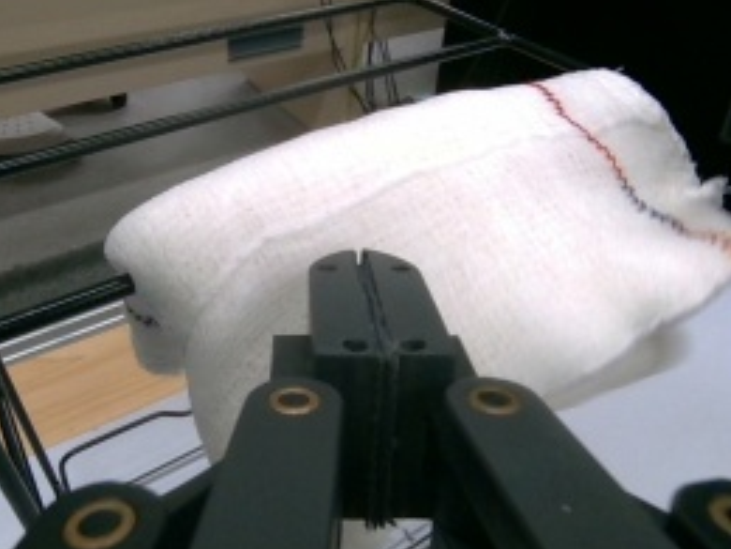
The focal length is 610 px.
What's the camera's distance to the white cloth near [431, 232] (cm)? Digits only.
13.0
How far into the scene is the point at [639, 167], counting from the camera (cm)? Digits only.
16.5
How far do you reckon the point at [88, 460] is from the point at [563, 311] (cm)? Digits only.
32.6
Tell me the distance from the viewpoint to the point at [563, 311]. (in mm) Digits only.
137
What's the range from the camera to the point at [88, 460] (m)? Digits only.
0.360
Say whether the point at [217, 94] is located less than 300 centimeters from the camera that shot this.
yes
